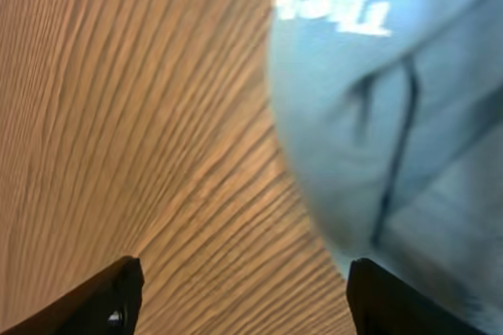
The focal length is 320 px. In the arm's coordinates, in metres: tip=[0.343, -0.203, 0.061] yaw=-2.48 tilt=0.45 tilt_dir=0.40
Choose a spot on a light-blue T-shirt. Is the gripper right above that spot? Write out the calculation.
Light-blue T-shirt: at (422, 130)
Going straight down, the gripper lands at: (304, 189)
Offset right in the picture ~ 0.047 m
Offset up in the picture ~ 0.034 m
Picture right, in the arm's axes = (cos(yaw), sin(yaw)) = (cos(-2.48), sin(-2.48)) = (-0.789, -0.614)
Picture up, in the arm's axes = (-sin(yaw), cos(yaw)) = (0.614, -0.789)
Move = offset right * picture right + offset up * picture up = 0.047 * (-0.789, -0.614) + 0.034 * (0.614, -0.789) = (-0.016, -0.056) m
Target = tip + move = (0.343, -0.203) + (-0.016, -0.056) = (0.327, -0.259) m
Distance to move = sqrt((-0.016)**2 + (-0.056)**2) = 0.058 m
Lined up (within 0.02 m)? 0.058 >= 0.02, so no
